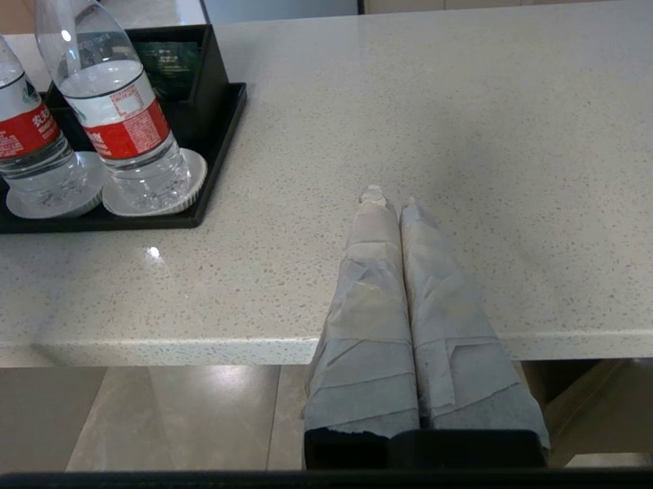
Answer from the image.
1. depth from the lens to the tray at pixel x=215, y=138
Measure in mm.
497mm
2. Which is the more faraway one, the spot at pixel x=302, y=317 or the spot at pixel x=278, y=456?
The spot at pixel x=278, y=456
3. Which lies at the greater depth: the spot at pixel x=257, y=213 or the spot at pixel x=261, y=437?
The spot at pixel x=261, y=437
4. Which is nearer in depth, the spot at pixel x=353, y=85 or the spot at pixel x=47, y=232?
The spot at pixel x=47, y=232
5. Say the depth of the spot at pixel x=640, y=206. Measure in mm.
377mm
